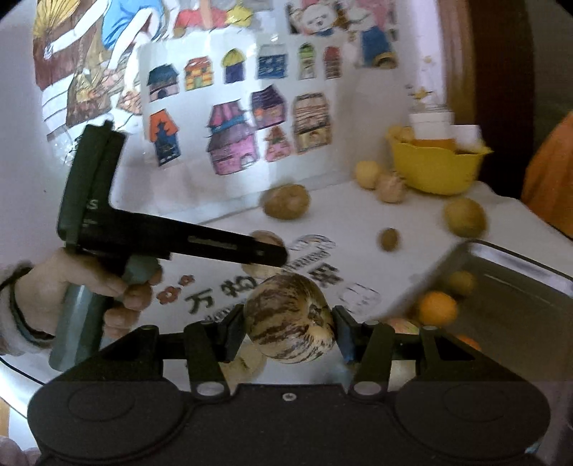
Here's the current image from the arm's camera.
1. Tell me if pixel column 63, row 223 is nearer to the camera than 70 millimetres.
no
2. Am I right that pixel column 260, row 158 is closer to the camera than pixel column 119, row 96, or not?
no
3. Does pixel column 294, row 379 or pixel column 229, row 275 sit farther from the camera?
pixel column 229, row 275
4. Along the viewing direction, how far away is pixel column 263, row 57? No need to be exact. Spell it out.
three hundred twenty-nine millimetres
5. Please report the distance between the lens and pixel column 246, row 56. No need to be exact. Spell it out.
three hundred sixteen millimetres
